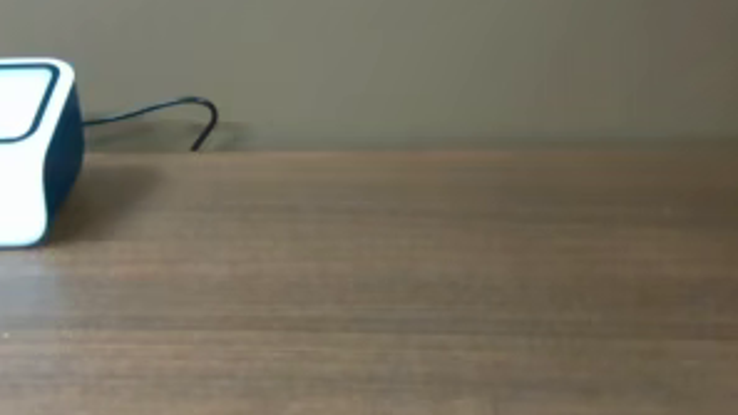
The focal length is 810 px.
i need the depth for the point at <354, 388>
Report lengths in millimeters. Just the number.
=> 388
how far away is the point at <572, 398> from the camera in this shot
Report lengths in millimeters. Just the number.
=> 380
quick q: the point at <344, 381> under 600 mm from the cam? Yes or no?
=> Yes.
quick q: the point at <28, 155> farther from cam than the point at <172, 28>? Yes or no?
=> No.
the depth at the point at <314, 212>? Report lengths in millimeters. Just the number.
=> 543
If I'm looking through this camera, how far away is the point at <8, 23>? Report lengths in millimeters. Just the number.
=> 594
